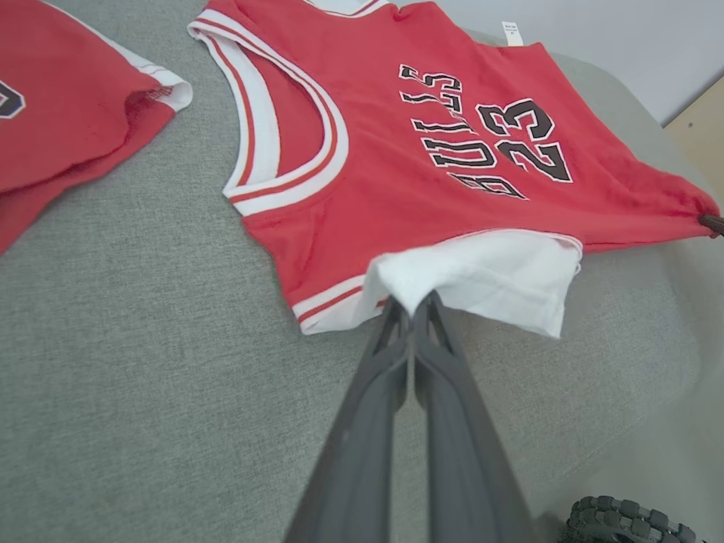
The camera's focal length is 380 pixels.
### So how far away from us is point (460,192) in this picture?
Measured from the camera, point (460,192) is 9.7in away.

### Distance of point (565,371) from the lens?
From where the picture was taken, point (565,371) is about 9.6in away.

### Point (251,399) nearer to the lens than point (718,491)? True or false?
true

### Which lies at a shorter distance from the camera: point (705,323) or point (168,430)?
Between point (168,430) and point (705,323), the nearer to the camera turns out to be point (168,430).

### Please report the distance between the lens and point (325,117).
The camera's distance to point (325,117) comes out to 9.4in.

